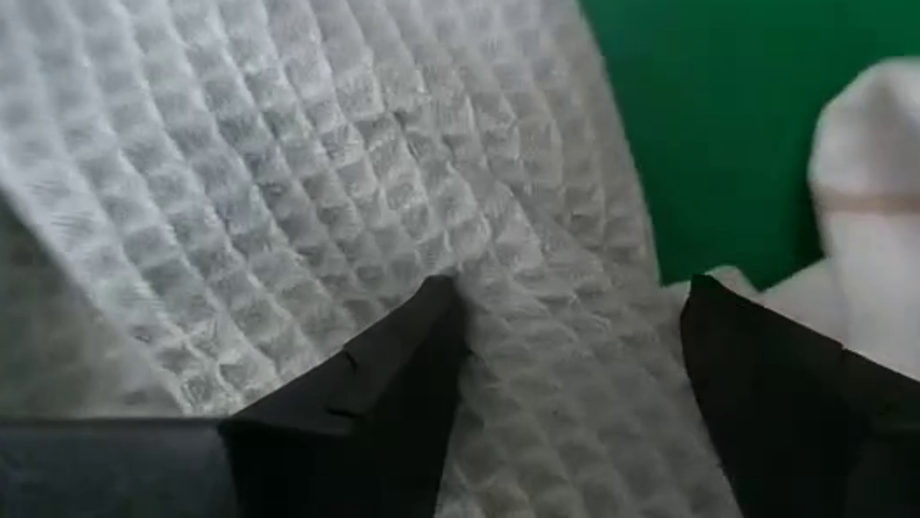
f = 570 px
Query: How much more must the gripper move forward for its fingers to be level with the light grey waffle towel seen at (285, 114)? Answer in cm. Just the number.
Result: 0.8
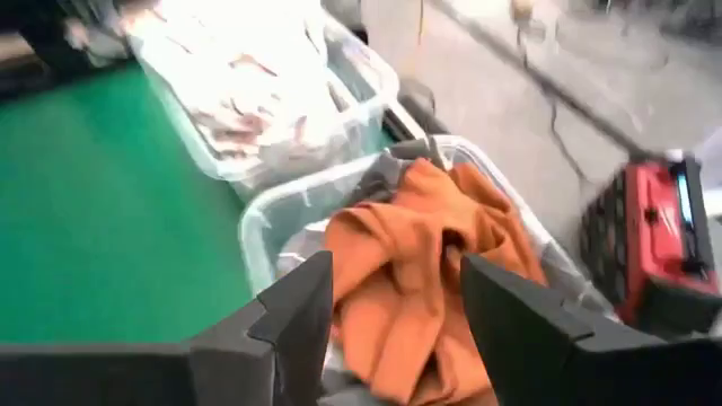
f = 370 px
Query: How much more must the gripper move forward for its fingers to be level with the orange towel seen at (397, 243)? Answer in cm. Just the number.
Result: 9.5
